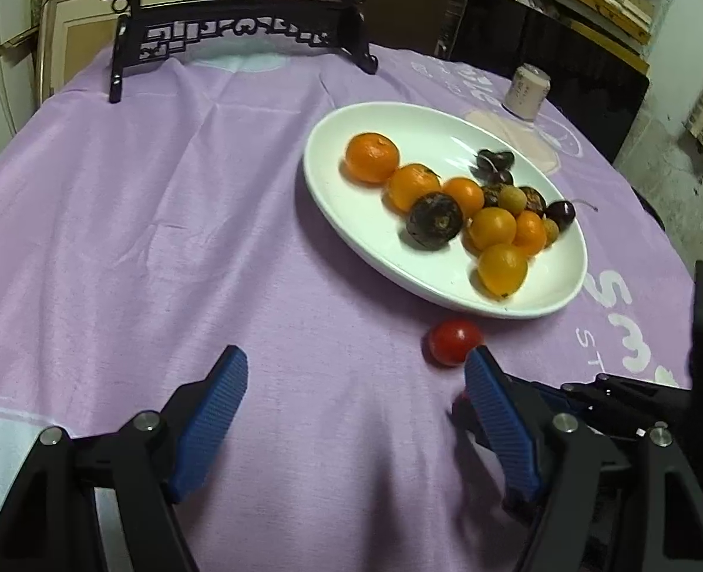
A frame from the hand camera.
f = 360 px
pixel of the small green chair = not in the image
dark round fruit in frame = yes
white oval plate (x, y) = (355, 211)
